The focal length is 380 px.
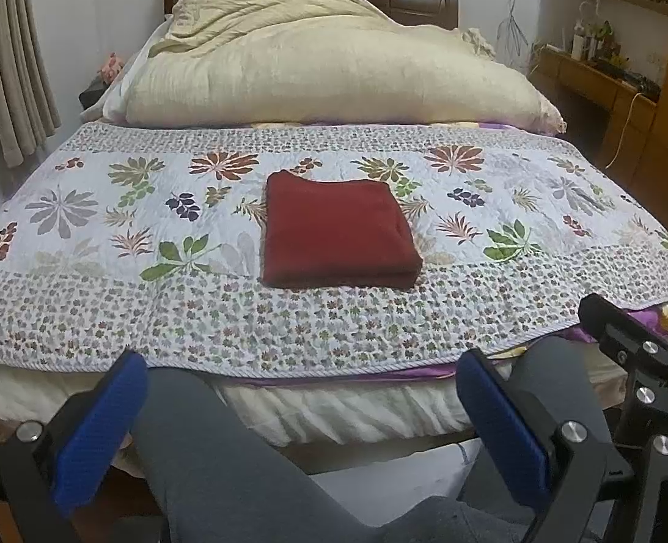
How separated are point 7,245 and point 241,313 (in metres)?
0.456

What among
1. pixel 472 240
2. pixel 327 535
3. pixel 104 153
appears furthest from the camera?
pixel 104 153

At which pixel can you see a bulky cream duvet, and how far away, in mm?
[319,70], 961 mm

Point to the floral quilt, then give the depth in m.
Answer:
(105, 241), 0.553 m

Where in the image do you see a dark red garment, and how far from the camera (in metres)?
[337, 235], 0.581 metres

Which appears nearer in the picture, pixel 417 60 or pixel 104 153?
pixel 104 153

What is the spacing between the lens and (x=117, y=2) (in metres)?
1.552

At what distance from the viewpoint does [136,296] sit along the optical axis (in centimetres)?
50.9

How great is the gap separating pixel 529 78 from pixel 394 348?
2.743m

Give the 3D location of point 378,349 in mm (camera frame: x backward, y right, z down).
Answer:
(-506, 62, 107)

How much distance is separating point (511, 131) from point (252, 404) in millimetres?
1139

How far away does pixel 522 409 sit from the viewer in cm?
9.1

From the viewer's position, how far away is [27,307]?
0.423 m

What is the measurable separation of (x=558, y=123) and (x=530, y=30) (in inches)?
62.22

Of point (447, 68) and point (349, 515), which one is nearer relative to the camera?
point (349, 515)

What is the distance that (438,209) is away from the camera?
2.358ft

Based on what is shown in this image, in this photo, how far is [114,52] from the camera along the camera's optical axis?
1763mm

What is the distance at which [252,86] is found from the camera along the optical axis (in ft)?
3.112

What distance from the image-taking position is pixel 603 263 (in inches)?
23.94

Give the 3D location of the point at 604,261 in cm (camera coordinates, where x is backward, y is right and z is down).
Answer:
(-61.3, 54.6, -1.1)

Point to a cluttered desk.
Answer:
[606, 76]
